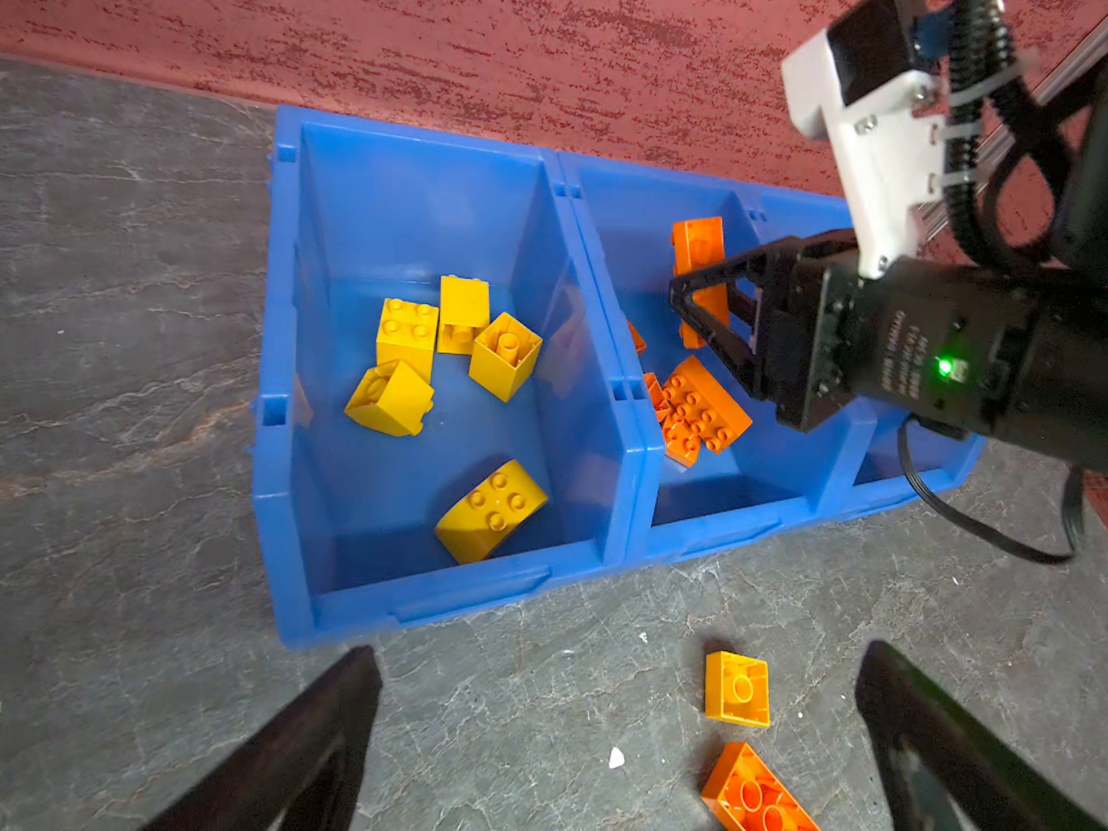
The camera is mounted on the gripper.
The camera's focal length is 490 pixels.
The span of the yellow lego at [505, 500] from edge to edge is 3.2 centimeters.
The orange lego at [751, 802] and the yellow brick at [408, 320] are 31.9 centimeters apart.
